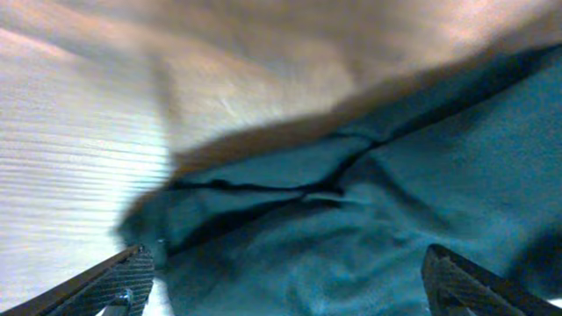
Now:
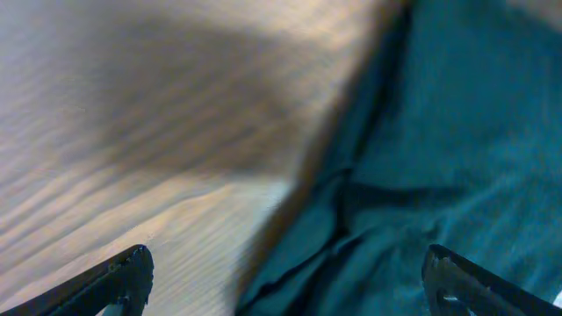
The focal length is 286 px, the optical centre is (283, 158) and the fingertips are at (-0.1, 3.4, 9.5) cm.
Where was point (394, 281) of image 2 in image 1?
[340, 256]
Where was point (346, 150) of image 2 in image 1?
[394, 122]
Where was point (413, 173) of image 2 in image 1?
[427, 186]
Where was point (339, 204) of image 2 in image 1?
[345, 164]
